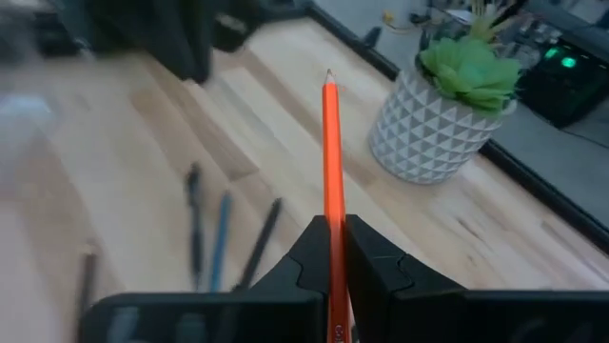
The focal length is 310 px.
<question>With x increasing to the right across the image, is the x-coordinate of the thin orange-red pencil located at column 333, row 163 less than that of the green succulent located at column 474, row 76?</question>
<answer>yes</answer>
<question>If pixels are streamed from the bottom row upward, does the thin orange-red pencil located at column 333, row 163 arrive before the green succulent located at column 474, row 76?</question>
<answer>yes</answer>
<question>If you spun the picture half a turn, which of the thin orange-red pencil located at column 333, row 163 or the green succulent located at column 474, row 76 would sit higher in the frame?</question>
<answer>the thin orange-red pencil</answer>
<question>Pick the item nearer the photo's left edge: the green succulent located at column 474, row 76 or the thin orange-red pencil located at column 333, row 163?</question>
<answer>the thin orange-red pencil</answer>
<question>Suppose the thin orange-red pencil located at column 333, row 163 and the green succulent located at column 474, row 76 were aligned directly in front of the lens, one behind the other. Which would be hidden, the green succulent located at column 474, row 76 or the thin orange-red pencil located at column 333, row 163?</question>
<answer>the green succulent</answer>
